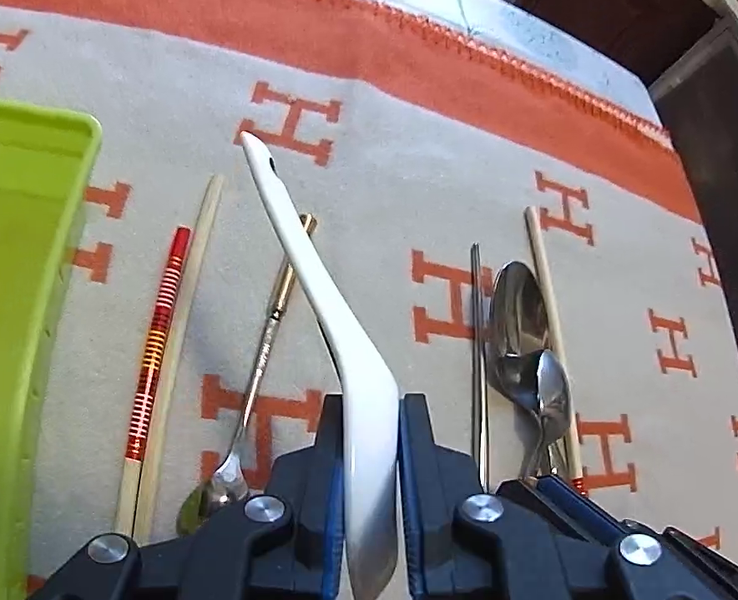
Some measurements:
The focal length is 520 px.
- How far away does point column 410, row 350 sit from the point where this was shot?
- 218 millimeters
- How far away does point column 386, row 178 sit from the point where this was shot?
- 250 millimeters
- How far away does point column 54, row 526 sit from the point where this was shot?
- 137 millimeters
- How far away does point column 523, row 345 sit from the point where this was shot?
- 225 millimeters
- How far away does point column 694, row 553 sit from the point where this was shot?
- 152 millimeters
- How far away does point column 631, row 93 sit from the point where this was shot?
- 436 millimeters
